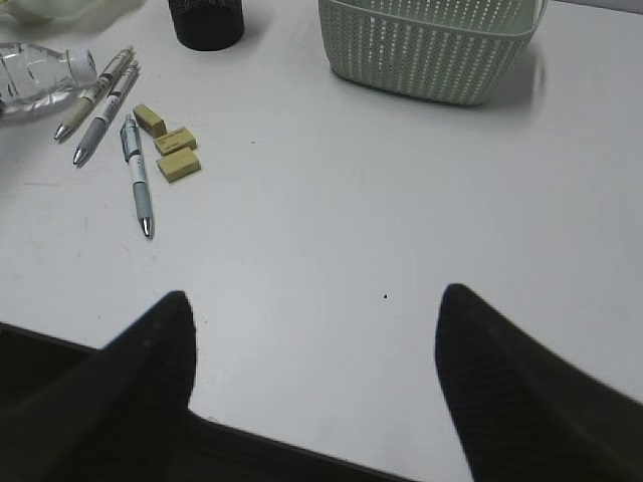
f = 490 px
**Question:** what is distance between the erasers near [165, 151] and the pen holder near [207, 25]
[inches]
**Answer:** I'd say 6.5 in.

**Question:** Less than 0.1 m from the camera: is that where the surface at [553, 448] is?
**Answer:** Yes.

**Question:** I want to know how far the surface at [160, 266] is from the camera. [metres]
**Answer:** Maybe 0.379 m.

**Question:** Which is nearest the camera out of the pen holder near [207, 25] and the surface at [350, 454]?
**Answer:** The surface at [350, 454] is closer to the camera.

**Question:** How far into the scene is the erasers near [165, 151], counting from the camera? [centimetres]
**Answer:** 43.3 cm or so.

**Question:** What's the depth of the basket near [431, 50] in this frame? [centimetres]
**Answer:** 43.7 cm or so.

